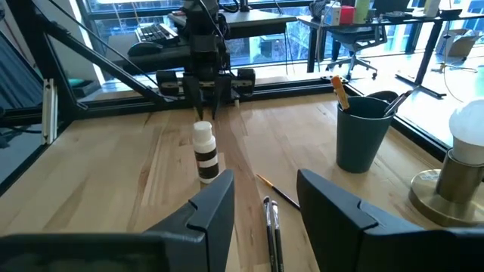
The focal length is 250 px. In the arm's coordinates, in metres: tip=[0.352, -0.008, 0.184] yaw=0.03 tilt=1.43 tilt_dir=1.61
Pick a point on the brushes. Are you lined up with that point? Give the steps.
Brushes: pixel (270, 226)
Going straight down, the gripper lands: below the image
Gap right in the image ≈ 0.005 m
Gap up in the image ≈ 0.133 m
Image right, in the arm's axes = (cos(yaw), sin(yaw)) = (cos(0.03), sin(0.03)) = (1.000, 0.030)
Image up, in the arm's axes = (-sin(yaw), cos(yaw)) = (-0.030, 1.000)
Move = gap right × image right + gap up × image up = 0.005 × (1.000, 0.030) + 0.133 × (-0.030, 1.000) = (0.001, 0.133) m
New position = tip + move = (0.352, -0.008) + (0.001, 0.133) = (0.353, 0.125) m
Length of the move = √(0.001² + 0.133²) = 0.133 m
Lined up (within 0.02 m)? 0.133 ≥ 0.02, so no
